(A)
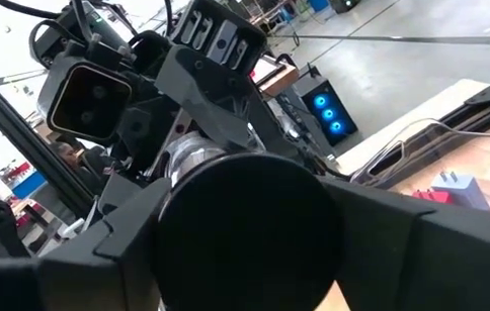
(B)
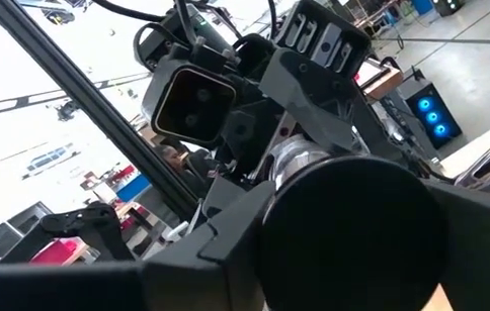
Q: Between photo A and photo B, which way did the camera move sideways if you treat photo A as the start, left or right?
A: left
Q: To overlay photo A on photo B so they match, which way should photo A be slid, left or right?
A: right
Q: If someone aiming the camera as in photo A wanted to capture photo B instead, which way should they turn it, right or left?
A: left
